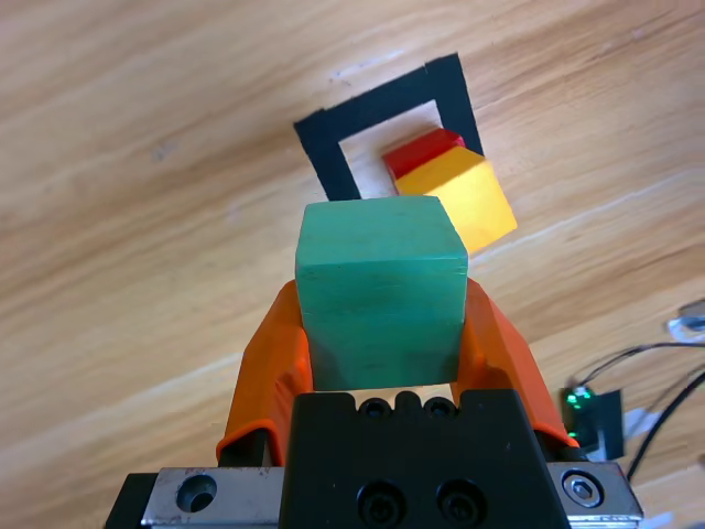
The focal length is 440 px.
Is the green cube more than 6 centimetres in width? no
At what distance from the camera does the green cube appear? Roughly is fine. Spell it out. ten centimetres
